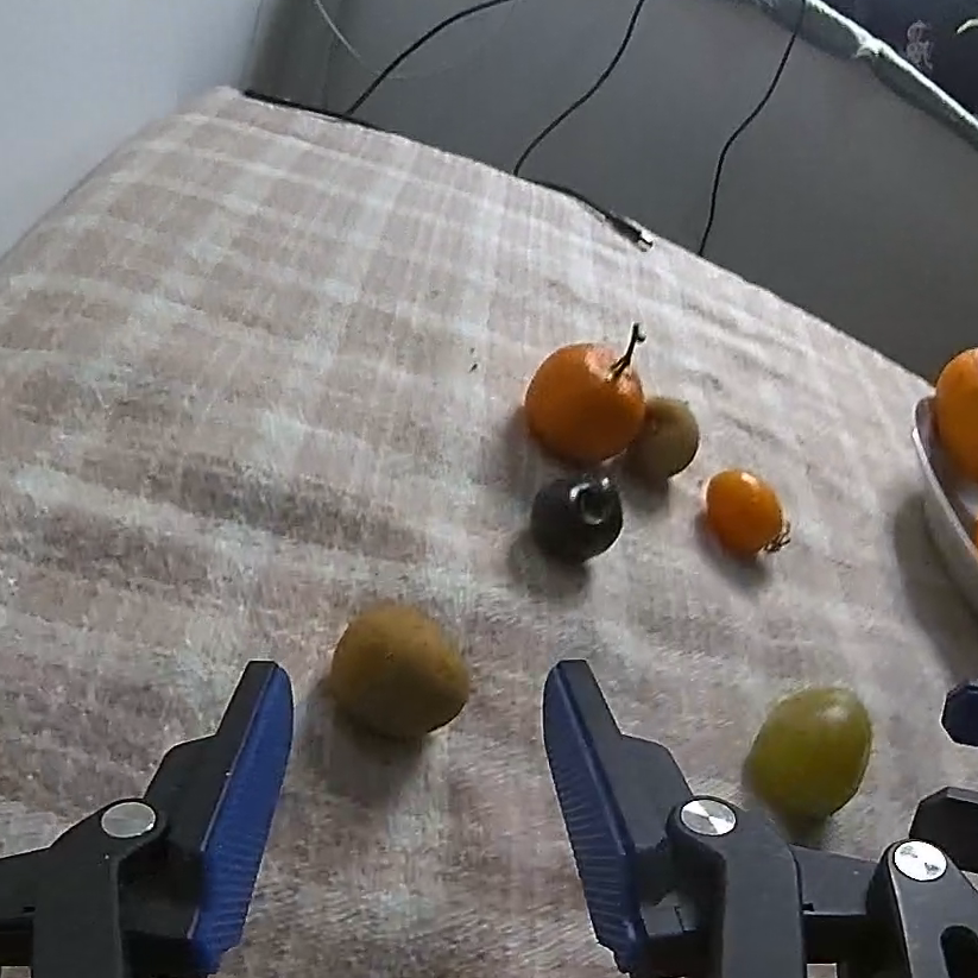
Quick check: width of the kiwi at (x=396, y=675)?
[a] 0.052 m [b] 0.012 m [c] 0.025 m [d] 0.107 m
c
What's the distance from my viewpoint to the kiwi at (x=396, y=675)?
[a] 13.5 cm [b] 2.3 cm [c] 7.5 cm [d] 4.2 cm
a
